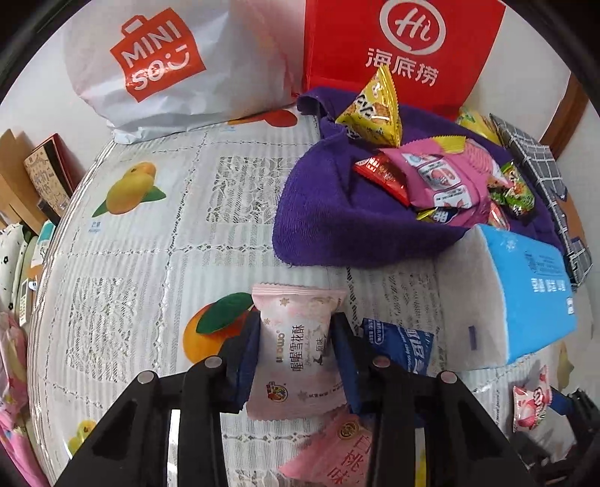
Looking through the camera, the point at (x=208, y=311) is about 13.0 centimeters away.
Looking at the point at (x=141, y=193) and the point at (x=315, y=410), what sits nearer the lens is the point at (x=315, y=410).
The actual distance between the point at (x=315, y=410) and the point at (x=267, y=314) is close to 5.5 centimeters.
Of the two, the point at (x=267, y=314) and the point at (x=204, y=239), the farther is the point at (x=204, y=239).
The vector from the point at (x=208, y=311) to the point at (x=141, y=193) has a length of 13.4 centimeters.
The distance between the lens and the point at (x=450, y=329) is 12.6 centimeters.
